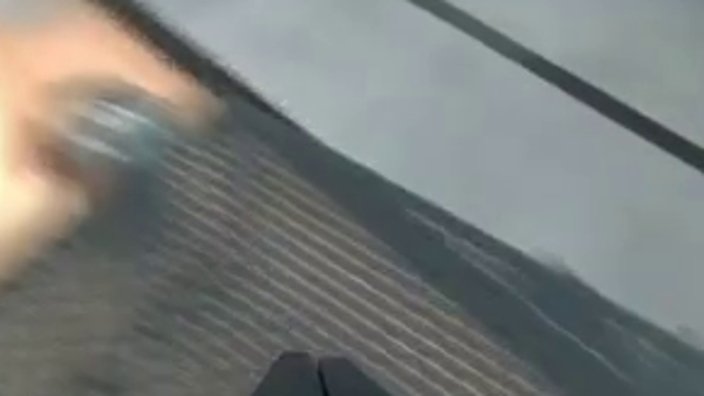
Determine the additional camera distance of the point at (445,112) over the point at (178,253). A rough figure will do.
approximately 1.4 m
Is it the point at (445,368) or the point at (557,207) that's farther from the camera?
the point at (557,207)
distance from camera to the point at (552,134)? A rough figure will do.
approximately 1.9 m
Estimate how far from the lens the point at (450,188) is. A rough figure will do.
approximately 1.8 m
Find the depth of the point at (372,25). A rough figure will do.
approximately 2.2 m
Based on this photo, what's the distance between the point at (178,253) and the point at (552,134)? A rough figure will do.
approximately 1.5 m
What's the length of the vector from the point at (557,207) to the point at (450,188)? A rough figure will do.
approximately 0.2 m
